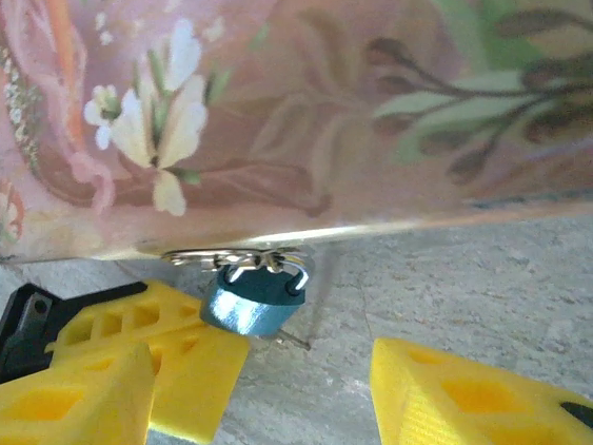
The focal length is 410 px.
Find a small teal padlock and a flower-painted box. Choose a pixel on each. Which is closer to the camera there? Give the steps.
Small teal padlock: at (250, 303), depth ≈ 11.8 cm
Flower-painted box: at (123, 102), depth ≈ 8.0 cm
Comparison: 8.0 < 11.8
Closer: flower-painted box
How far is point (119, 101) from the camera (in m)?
0.08
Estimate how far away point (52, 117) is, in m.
0.09
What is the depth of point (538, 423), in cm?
5.8
